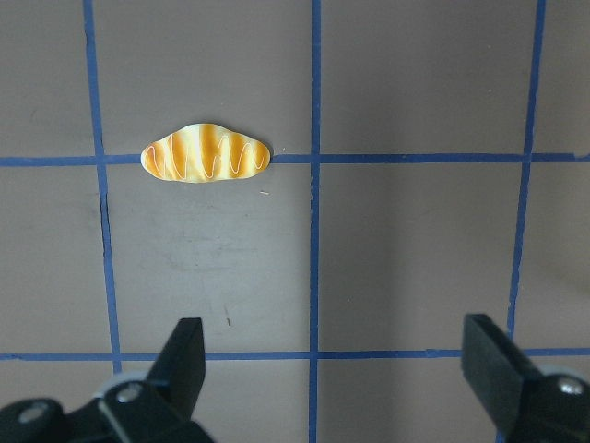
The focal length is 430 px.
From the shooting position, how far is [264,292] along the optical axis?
0.51 metres

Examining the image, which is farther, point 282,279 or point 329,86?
point 282,279

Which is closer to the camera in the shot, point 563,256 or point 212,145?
point 212,145

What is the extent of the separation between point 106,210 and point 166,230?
0.229 feet

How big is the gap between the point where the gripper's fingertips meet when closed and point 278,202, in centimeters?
33.6

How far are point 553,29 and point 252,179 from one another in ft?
1.18

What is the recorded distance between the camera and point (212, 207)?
19.20 inches

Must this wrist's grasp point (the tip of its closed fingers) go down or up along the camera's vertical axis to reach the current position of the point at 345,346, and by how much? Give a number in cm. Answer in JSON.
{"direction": "down", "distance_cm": 11.5}

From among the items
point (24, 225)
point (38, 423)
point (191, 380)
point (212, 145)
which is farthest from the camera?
point (24, 225)

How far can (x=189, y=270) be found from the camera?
0.50 m

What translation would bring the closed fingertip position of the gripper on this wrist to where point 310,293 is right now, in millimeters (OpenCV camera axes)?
(-3, 47, 350)

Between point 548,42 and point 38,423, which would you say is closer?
point 38,423

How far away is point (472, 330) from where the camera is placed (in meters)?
0.14

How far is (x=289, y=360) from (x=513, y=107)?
1.273ft

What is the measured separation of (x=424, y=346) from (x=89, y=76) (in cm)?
48.9

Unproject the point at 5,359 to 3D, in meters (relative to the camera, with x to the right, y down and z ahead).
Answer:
(-0.360, 0.169, 0.519)

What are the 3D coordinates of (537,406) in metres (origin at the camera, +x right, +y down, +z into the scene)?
(0.052, 0.041, 0.094)

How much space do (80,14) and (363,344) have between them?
0.48 m

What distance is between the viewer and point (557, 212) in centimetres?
49.5

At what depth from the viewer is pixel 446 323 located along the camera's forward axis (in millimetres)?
519

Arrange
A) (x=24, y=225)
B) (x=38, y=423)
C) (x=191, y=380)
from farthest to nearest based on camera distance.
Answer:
(x=24, y=225) → (x=191, y=380) → (x=38, y=423)

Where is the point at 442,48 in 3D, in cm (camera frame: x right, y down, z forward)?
(14.8, -18.3, 45.9)

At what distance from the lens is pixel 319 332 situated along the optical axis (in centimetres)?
51.9

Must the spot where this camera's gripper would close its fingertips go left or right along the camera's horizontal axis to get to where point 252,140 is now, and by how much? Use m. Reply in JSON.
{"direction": "left", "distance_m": 0.065}

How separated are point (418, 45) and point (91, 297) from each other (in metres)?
0.47

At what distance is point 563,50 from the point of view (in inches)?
18.13

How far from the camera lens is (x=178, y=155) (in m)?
0.44
